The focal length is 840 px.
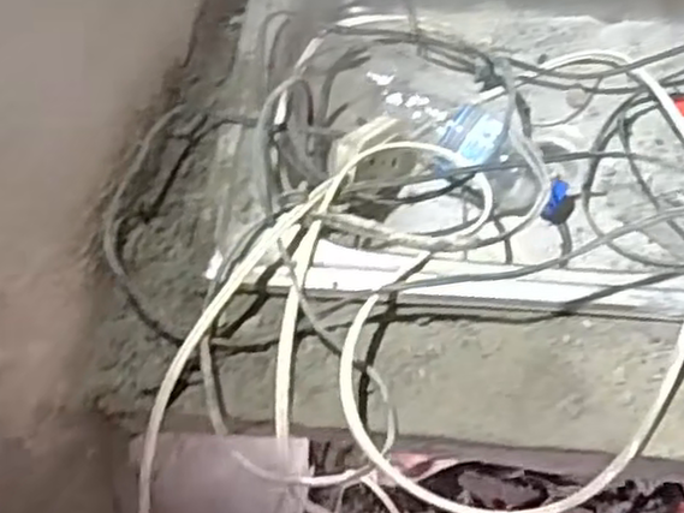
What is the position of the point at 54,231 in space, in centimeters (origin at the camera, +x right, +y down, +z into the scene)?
(-16.4, -1.7, 50.1)

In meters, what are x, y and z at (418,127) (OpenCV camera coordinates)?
(0.070, -0.116, 0.739)

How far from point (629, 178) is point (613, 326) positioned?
9.02 inches

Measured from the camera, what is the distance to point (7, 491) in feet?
1.663

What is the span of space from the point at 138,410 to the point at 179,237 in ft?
0.390

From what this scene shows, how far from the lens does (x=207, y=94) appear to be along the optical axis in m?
0.675

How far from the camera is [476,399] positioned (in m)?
0.559

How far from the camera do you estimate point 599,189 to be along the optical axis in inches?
28.96

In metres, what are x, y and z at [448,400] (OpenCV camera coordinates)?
(0.072, 0.093, 0.562)

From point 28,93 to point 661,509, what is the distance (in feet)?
4.076

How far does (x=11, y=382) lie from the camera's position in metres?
0.486

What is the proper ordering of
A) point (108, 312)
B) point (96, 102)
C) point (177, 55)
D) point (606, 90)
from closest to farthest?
point (96, 102), point (108, 312), point (177, 55), point (606, 90)

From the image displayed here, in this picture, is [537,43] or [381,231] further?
[537,43]

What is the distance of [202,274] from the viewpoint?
59.5 centimetres

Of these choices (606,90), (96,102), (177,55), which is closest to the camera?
(96,102)

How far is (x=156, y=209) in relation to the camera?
620mm

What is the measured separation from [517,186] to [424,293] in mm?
204

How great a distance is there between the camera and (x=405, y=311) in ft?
1.914

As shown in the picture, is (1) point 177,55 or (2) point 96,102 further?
(1) point 177,55

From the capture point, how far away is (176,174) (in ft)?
2.110

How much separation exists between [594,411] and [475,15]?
1.410 feet

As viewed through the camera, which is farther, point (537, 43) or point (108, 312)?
point (537, 43)

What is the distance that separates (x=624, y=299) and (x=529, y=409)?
99mm
